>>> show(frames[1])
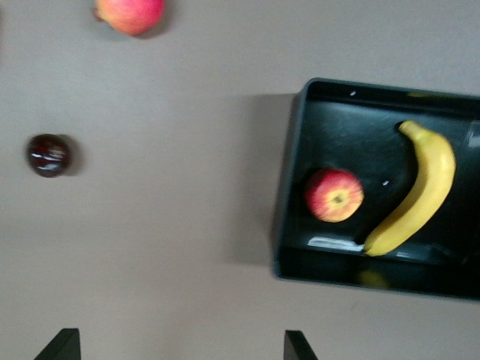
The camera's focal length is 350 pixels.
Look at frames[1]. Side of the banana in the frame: right.
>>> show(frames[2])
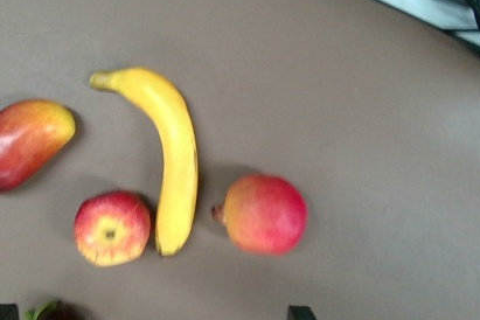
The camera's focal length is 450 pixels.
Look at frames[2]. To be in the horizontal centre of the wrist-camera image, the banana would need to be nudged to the right.
